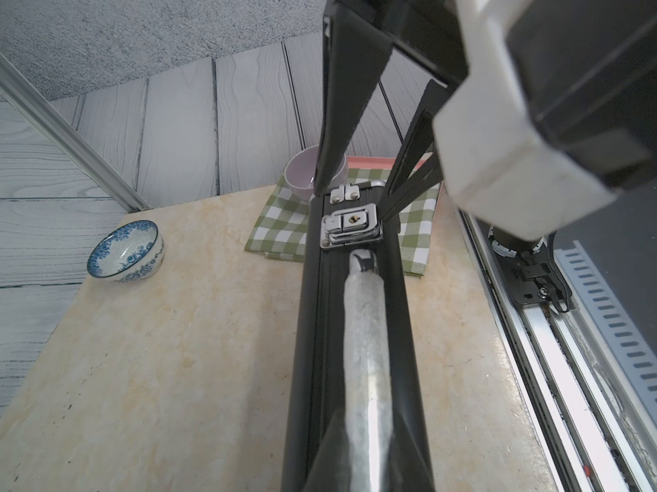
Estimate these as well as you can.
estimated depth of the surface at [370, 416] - 0.073 m
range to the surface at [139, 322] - 0.465 m
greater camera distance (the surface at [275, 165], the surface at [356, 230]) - the surface at [275, 165]
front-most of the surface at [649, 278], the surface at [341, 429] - the surface at [341, 429]
